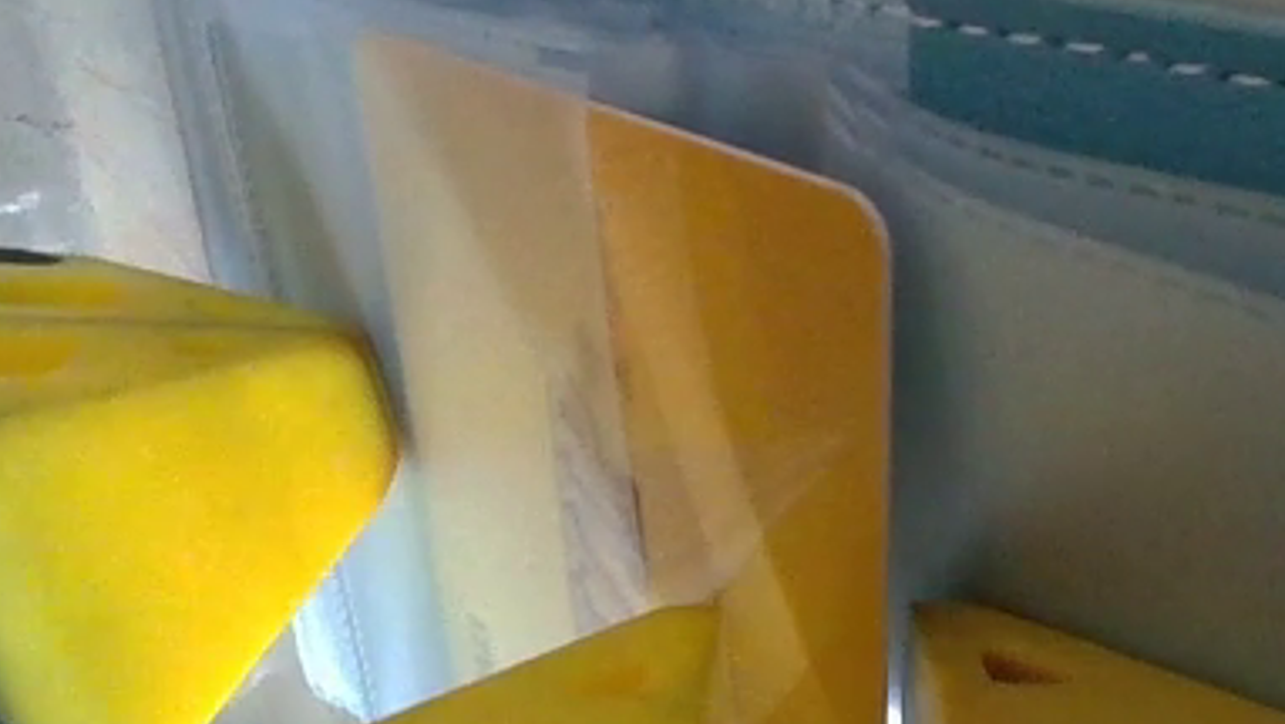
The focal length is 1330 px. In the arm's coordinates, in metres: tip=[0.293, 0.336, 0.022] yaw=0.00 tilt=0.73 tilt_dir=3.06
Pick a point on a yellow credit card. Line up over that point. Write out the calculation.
Yellow credit card: pixel (741, 378)
Spot straight below the gripper: (812, 678)
Gap right in the image ≈ -0.005 m
Gap up in the image ≈ 0.022 m
Image right, in the arm's axes = (cos(yaw), sin(yaw)) = (cos(0.00), sin(0.00)) = (1.000, 0.000)
Image up, in the arm's axes = (-sin(yaw), cos(yaw)) = (0.000, 1.000)
Move = gap right × image right + gap up × image up = -0.005 × (1.000, 0.000) + 0.022 × (0.000, 1.000) = (-0.005, 0.022) m
New position = tip + move = (0.293, 0.336) + (-0.005, 0.022) = (0.288, 0.358) m
Length of the move = √((-0.005)² + 0.022²) = 0.023 m
Lined up before the move (within 0.02 m)? 0.023 ≥ 0.02, so no
